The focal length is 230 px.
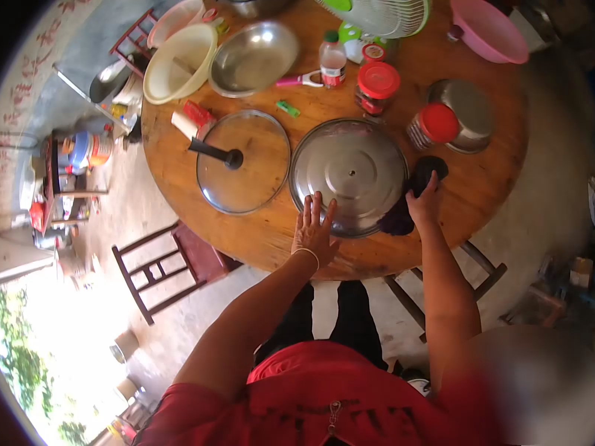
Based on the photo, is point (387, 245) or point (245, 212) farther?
point (245, 212)

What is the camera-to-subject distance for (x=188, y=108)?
0.597 m

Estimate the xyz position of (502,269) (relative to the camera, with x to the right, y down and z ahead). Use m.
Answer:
(0.691, 0.155, 0.530)

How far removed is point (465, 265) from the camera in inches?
40.92

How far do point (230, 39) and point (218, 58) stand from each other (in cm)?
8.3

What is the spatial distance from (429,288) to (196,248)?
106.1cm

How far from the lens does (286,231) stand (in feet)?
2.089

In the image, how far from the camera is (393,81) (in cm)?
42.2

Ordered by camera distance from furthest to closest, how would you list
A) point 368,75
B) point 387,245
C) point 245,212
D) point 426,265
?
point 245,212 → point 387,245 → point 368,75 → point 426,265

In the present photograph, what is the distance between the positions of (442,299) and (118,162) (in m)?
2.365

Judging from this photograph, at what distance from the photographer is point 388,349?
1.206m

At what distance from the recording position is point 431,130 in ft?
1.256

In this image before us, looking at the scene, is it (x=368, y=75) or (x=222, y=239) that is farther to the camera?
(x=222, y=239)

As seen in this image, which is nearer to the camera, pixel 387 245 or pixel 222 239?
pixel 387 245

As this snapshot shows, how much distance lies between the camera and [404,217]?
0.521m

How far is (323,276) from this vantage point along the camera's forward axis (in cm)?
64.3

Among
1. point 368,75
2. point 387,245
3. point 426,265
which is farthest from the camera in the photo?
point 387,245

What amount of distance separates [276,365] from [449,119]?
615mm

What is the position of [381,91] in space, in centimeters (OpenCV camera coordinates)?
(18.7, -30.7, 43.9)

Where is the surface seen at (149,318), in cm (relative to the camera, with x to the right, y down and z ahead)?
(-65.0, 40.1, 77.0)

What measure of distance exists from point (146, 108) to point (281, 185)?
28.11 inches

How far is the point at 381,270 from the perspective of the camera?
0.605 m

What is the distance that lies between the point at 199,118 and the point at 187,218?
31.7 cm
